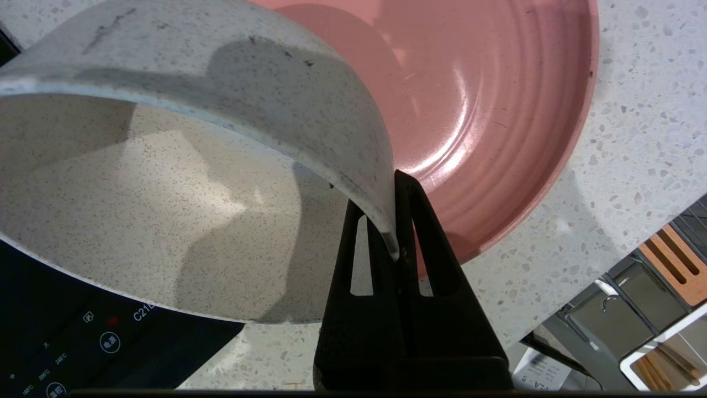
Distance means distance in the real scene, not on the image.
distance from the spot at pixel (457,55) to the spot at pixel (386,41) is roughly 4 cm
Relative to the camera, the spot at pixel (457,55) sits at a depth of 18 cm.
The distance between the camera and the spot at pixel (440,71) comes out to 18 cm.
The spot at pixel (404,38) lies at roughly 18 cm from the camera.
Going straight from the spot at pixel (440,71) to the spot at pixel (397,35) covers 3 cm.
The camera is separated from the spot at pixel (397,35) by 18 cm.
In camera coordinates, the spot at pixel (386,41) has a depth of 18 cm.
